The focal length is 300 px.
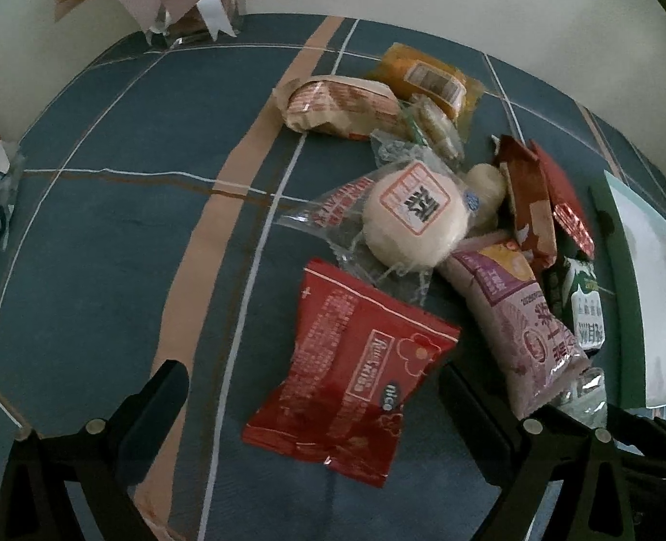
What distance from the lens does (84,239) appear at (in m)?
0.156

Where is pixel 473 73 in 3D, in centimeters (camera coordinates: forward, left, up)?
(28.5, -18.5, 25.1)

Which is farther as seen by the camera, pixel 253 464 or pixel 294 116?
pixel 294 116

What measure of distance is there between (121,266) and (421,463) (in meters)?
0.208

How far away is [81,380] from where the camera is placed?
0.393 feet

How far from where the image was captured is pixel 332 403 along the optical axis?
0.334 ft

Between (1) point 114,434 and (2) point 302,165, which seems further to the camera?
(2) point 302,165

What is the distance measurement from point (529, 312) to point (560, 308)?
5.3 centimetres

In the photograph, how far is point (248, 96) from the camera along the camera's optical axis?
0.222 meters

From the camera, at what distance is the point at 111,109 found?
21.7 cm

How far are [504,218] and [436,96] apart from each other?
0.111 meters

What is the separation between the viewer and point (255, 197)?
17.8 centimetres

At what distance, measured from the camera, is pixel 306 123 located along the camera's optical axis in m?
0.184

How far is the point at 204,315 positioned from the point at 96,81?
0.404m

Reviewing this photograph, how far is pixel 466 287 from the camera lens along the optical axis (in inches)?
5.58

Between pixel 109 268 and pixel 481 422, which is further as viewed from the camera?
pixel 109 268

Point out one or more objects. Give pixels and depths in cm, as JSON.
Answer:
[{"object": "dark teal tablecloth", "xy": [109, 255], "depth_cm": 15.3}, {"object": "red snack packet", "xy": [352, 378], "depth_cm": 10.5}]

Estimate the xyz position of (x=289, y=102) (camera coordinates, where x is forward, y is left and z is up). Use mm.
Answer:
(173, 27, 112)
